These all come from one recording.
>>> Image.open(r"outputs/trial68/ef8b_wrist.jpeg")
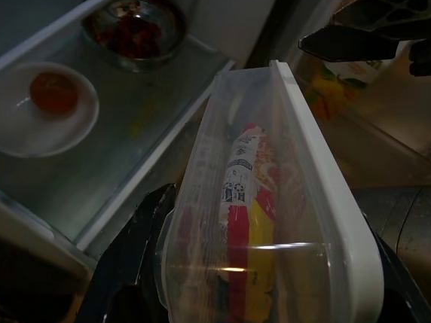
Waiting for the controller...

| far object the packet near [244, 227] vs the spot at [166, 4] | The spot at [166, 4]. |
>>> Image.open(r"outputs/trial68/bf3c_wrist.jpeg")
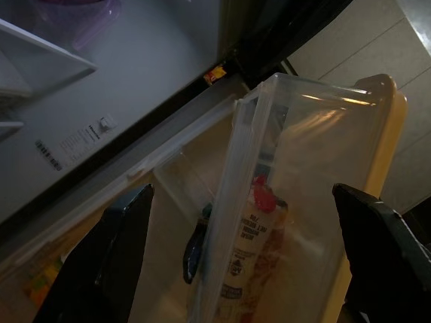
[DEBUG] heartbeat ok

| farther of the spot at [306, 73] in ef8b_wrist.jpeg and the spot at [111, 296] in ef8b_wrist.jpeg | The spot at [306, 73] in ef8b_wrist.jpeg. |
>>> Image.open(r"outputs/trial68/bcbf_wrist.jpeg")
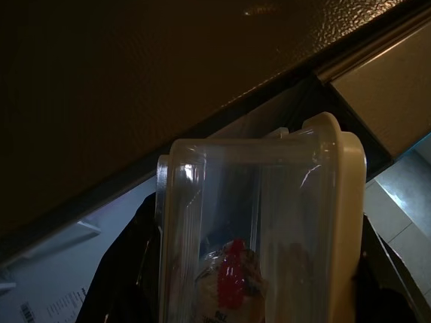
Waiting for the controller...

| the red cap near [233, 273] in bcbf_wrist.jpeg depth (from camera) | 0.084 meters. |
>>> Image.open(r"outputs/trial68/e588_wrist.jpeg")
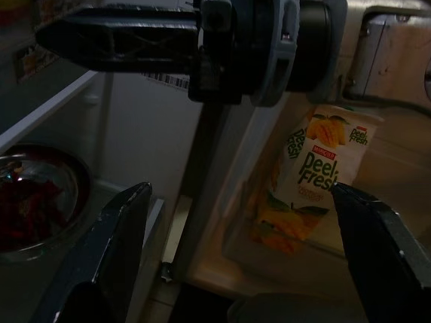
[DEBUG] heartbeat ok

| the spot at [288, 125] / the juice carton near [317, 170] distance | 0.068 meters. |
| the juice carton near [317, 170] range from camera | 0.378 meters. |
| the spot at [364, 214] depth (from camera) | 0.085 meters. |
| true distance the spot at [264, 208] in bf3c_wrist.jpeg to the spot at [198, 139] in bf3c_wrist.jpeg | 0.431 meters. |
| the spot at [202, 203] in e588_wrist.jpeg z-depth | 0.517 meters. |
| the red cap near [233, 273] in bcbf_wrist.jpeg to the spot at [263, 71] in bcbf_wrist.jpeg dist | 0.129 meters. |
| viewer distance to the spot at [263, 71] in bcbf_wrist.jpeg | 0.179 meters. |
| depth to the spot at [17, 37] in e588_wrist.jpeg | 0.253 meters. |
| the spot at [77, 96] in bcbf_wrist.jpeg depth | 0.165 meters. |
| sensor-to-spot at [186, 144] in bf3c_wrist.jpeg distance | 0.582 meters. |
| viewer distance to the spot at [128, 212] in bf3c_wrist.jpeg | 0.083 meters. |
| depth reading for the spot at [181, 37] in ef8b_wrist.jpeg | 0.544 meters. |
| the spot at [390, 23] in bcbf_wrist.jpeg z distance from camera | 0.205 meters. |
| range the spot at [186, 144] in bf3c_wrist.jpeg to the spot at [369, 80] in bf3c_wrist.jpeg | 0.461 meters. |
